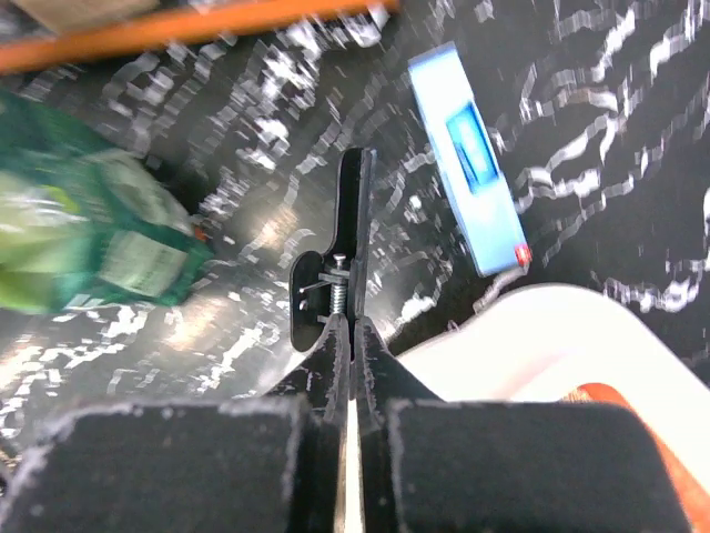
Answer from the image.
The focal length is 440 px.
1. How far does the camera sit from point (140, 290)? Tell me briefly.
Looking through the camera, point (140, 290) is about 33.4 cm away.
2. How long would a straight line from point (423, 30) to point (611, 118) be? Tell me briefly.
The distance separating point (423, 30) and point (611, 118) is roughly 16.4 cm.
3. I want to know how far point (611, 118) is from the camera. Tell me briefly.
The camera sees point (611, 118) at a depth of 33.0 cm.
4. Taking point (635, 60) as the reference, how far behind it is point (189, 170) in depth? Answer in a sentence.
How much farther point (189, 170) is than point (635, 60) from the camera: 5.7 cm.
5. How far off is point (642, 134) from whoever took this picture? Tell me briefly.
The camera's distance to point (642, 134) comes out to 32.6 cm.
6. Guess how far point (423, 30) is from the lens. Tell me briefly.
In camera coordinates, point (423, 30) has a depth of 35.3 cm.
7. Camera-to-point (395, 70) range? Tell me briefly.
Point (395, 70) appears at a camera distance of 35.7 cm.
